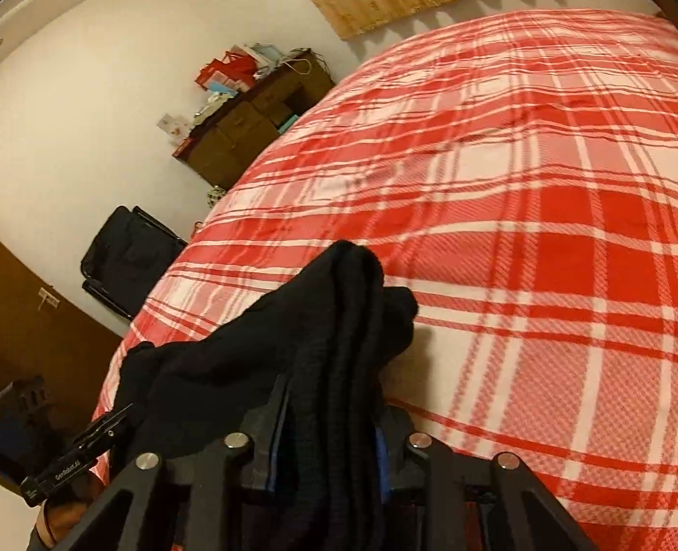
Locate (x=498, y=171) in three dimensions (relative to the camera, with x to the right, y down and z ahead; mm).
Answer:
(114, -77, 183)

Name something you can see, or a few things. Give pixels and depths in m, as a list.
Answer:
- pants (336, 340): 0.115 m
- black folding chair (127, 262): 1.415 m

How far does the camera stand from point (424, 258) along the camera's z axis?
177 millimetres

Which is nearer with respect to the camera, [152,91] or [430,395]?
[430,395]

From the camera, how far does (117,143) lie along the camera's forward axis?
54.03 inches

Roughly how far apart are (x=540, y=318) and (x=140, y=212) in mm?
1918

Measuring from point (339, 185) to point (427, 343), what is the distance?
20.4 centimetres

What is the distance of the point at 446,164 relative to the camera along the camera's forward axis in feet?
0.72

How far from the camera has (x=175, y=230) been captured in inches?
68.53

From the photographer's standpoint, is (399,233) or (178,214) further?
(178,214)

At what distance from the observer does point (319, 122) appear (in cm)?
46.5

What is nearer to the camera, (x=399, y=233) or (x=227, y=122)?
(x=399, y=233)

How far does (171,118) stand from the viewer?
1.52 m

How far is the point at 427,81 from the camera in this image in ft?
1.21

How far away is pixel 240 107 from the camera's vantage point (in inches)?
58.05

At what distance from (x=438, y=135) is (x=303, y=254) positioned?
17.5cm

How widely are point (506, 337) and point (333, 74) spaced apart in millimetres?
2173

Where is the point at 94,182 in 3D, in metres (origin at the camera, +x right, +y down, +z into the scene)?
(-1.518, -0.638, 1.341)
